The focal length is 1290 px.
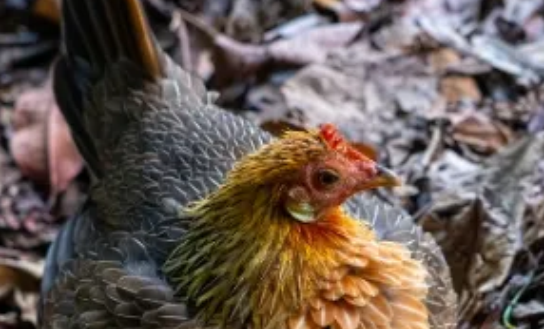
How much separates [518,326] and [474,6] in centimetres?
206

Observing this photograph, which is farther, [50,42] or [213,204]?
[50,42]

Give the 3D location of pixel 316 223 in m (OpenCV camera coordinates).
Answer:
(0.12, 0.15, 3.35)

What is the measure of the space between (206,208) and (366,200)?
0.59m

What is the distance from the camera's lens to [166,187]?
3.97 metres

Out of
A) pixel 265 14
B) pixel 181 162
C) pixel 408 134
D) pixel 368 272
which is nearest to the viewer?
pixel 368 272

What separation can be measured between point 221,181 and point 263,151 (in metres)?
0.57

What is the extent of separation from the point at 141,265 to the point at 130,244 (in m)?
0.12

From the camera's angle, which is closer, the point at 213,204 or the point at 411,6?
the point at 213,204

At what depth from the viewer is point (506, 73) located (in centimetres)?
514

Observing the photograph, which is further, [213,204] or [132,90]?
[132,90]

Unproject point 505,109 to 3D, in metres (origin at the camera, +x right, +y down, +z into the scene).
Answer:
(0.90, -0.21, 5.02)

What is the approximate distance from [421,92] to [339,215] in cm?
190

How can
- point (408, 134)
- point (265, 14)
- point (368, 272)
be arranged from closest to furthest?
1. point (368, 272)
2. point (408, 134)
3. point (265, 14)

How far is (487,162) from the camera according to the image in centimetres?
457

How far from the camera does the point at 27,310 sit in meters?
5.12

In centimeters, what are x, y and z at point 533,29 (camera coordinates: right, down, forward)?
(110, -57, 546)

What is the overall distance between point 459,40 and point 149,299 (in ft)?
7.51

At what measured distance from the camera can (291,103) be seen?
5.13 meters

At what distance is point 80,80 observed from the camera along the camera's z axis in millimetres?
4634

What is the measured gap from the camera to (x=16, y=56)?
6225mm

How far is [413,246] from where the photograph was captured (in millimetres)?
3757

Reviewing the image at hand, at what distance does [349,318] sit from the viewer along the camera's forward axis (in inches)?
131
